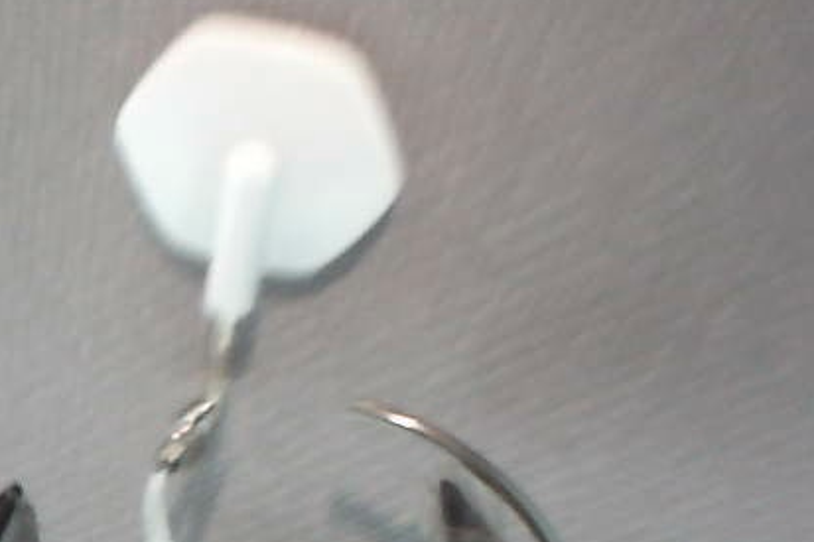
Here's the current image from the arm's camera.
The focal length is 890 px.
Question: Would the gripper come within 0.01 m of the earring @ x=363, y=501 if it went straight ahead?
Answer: no

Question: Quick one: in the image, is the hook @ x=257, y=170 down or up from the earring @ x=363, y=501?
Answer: up

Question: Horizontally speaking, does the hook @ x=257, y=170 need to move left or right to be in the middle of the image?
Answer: right

